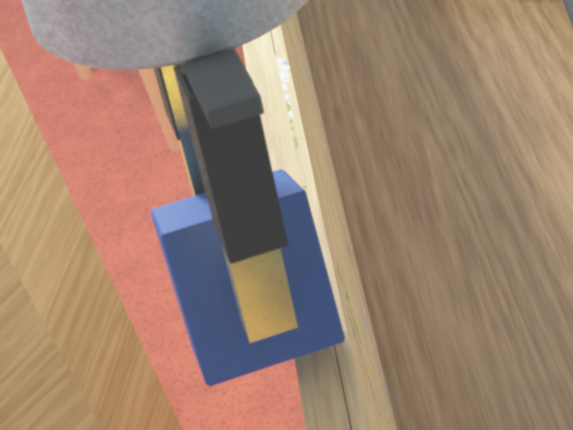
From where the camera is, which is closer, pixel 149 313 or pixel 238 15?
pixel 238 15

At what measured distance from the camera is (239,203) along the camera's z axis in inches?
13.15

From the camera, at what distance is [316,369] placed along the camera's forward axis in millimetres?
416

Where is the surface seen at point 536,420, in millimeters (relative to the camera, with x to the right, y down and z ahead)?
(136, 112, 661)

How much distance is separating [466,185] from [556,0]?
0.738ft

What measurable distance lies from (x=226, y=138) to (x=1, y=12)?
260.5 cm

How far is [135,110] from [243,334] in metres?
1.991

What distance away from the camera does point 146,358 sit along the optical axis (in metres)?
1.559

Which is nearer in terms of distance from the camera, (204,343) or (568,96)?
(204,343)

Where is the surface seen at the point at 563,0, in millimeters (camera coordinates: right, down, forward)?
(195, -151, 857)

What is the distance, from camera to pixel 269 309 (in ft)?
1.220

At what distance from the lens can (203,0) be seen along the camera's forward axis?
303mm

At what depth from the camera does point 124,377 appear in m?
1.491

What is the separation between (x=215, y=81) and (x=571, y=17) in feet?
1.868

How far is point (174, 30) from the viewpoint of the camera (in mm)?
305

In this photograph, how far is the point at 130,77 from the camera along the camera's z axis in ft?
8.031

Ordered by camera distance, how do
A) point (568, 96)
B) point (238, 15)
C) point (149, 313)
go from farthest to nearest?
point (149, 313), point (568, 96), point (238, 15)
